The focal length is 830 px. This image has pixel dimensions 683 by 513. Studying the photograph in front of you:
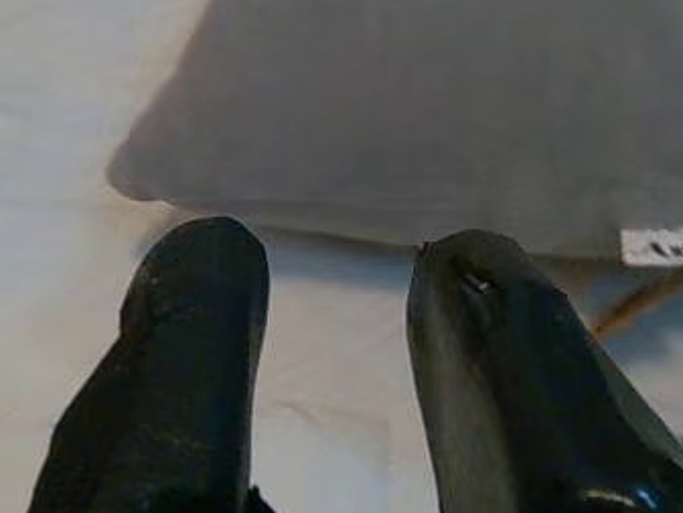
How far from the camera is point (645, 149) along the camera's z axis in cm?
24.5

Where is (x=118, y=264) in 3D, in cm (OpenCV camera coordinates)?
(-9.1, 0.4, 33.1)

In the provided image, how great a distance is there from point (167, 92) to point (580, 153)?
143 millimetres

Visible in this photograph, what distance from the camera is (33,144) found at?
38.0 centimetres

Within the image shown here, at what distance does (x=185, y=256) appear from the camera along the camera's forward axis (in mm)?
88

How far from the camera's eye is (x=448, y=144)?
256 mm

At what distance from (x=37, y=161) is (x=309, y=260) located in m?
0.14

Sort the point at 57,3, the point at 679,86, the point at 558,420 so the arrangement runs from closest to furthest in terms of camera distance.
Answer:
the point at 558,420, the point at 679,86, the point at 57,3

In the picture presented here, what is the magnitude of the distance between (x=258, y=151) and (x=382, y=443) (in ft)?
0.34

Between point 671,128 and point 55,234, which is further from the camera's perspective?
point 55,234

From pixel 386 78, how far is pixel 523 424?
19.5cm

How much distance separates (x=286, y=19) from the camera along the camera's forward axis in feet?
0.86

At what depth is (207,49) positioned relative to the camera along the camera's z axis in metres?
0.28

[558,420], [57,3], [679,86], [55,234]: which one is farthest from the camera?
[57,3]

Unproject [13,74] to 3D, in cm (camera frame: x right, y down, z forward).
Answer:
(-17.4, -9.6, 41.6)

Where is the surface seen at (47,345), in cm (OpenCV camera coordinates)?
(-11.1, 3.4, 30.6)

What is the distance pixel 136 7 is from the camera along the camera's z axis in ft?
1.48

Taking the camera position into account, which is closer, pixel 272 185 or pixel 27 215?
pixel 272 185

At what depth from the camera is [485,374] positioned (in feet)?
0.24

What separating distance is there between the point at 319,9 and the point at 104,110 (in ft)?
0.57

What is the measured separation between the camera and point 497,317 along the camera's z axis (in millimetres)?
79

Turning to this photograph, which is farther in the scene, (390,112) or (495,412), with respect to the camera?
(390,112)
